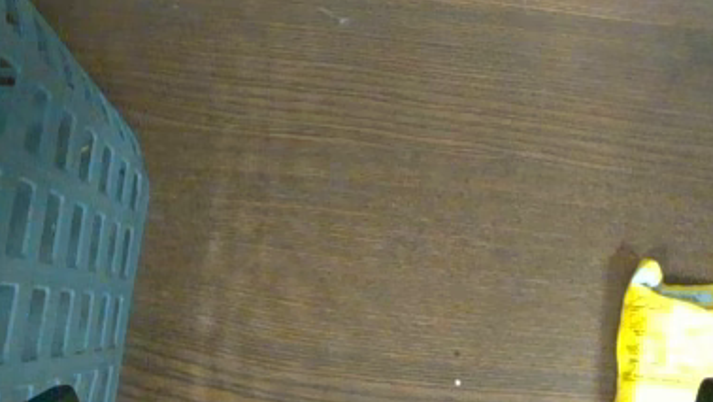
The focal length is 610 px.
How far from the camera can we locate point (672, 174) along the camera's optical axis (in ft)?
1.236

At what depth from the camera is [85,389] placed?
0.318 metres

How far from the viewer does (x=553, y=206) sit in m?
0.377

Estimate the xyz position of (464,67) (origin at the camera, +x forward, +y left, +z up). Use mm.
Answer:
(400, -72, 88)

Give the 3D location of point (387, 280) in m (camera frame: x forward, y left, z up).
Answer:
(0.373, -0.019, -0.048)

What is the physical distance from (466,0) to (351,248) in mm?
184

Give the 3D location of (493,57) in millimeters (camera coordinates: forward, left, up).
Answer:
(400, -91, 95)

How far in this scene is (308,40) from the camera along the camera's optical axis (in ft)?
1.345

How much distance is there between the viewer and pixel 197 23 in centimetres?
41.7

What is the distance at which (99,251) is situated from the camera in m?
0.319

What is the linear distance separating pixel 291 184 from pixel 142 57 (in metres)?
0.134

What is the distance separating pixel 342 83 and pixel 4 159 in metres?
0.222

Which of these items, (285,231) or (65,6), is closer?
(285,231)

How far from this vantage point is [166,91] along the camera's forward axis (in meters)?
0.408

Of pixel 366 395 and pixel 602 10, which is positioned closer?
pixel 366 395

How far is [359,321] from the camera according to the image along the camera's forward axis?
0.369 meters

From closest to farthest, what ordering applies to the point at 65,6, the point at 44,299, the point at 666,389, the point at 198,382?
the point at 44,299 < the point at 666,389 < the point at 198,382 < the point at 65,6

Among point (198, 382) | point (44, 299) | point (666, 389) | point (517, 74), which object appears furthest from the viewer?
point (517, 74)

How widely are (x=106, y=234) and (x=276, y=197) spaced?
102 millimetres

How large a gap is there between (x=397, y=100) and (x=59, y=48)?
201mm

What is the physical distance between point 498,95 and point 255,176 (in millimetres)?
165

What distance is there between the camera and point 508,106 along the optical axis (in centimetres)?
39.3

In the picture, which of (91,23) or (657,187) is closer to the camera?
(657,187)
